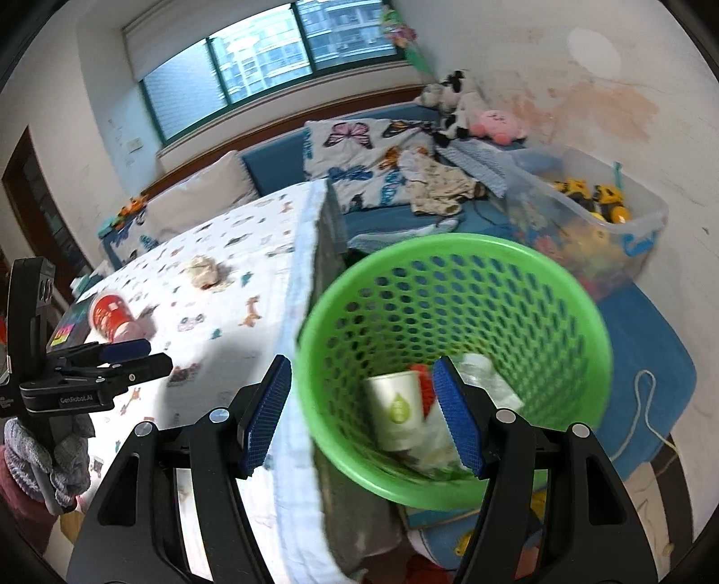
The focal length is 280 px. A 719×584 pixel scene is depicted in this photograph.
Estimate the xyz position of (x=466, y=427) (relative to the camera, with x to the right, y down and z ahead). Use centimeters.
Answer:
(3.4, 4.5, 7.9)

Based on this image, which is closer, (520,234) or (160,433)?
(160,433)

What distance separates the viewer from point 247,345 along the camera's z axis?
0.27 metres

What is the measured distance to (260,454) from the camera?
0.07m

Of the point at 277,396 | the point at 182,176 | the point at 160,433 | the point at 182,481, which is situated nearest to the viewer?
the point at 160,433

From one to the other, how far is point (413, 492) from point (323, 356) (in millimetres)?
142

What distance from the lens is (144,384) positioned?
0.843 ft

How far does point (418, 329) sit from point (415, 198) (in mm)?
745

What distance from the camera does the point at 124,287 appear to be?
0.51 meters

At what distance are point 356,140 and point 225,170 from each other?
0.62 metres

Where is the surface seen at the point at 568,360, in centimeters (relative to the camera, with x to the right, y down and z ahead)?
(20.1, 6.9, 20.8)

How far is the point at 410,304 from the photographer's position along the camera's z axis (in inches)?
13.49

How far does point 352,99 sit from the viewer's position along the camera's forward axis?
1311mm

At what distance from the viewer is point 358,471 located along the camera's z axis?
149mm

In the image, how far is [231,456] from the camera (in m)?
0.06

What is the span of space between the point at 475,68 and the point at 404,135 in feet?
1.67

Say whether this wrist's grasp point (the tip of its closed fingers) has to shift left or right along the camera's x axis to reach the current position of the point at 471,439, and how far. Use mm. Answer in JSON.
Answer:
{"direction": "right", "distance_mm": 33}

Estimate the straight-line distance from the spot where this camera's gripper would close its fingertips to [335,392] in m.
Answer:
0.13

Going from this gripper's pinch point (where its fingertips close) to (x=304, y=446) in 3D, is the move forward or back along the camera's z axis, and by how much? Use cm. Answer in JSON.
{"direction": "forward", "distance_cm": 4.5}

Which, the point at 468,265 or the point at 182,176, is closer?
the point at 468,265

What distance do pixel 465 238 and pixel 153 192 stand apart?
196.7 cm

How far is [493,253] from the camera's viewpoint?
0.28 m

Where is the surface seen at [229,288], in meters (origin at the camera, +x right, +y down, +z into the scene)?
(-0.185, -0.002, 0.358)

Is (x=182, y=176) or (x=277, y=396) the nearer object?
(x=277, y=396)

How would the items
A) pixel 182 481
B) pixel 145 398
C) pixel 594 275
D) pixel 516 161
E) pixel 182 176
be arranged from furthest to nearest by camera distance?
pixel 182 176
pixel 516 161
pixel 594 275
pixel 145 398
pixel 182 481

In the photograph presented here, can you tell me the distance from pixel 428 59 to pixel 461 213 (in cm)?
107.1

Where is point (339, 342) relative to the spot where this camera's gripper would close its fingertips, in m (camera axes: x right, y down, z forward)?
(-0.023, 0.016, 0.143)
